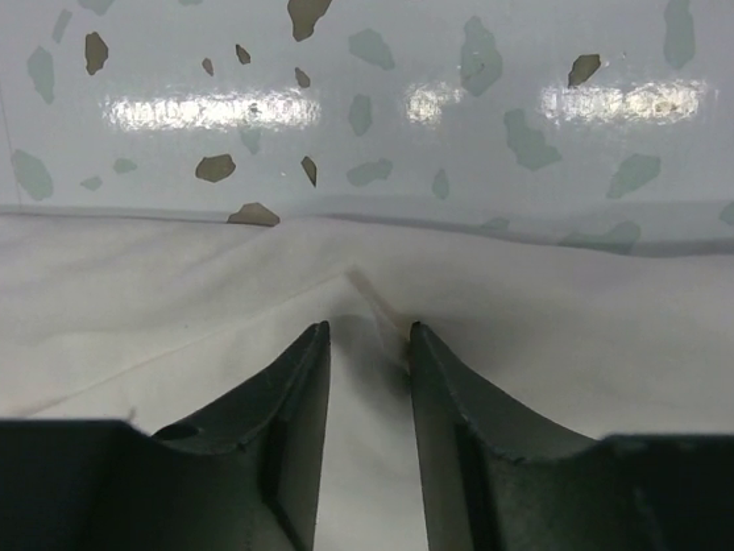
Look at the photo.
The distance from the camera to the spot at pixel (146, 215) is 174 mm.
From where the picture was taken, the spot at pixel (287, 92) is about 153 mm away.
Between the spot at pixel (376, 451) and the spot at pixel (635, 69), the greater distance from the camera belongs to the spot at pixel (376, 451).
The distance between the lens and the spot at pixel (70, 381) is 199 mm.
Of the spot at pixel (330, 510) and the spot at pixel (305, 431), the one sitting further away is the spot at pixel (330, 510).
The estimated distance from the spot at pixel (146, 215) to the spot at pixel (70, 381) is 77 mm.
